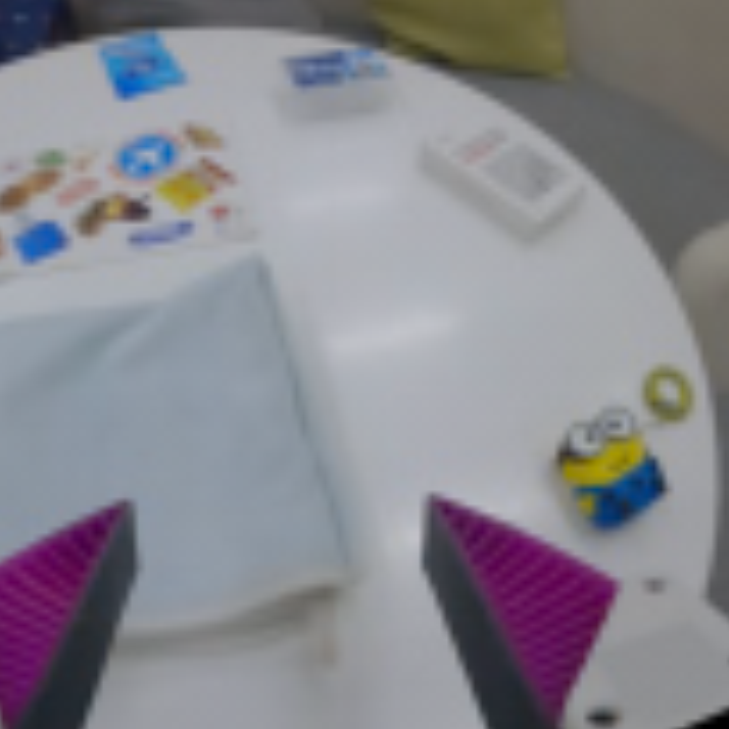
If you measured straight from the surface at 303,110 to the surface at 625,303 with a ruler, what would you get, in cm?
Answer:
About 31 cm.
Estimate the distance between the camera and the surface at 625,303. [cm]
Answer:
About 43 cm.
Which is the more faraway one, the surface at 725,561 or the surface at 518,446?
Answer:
The surface at 725,561.
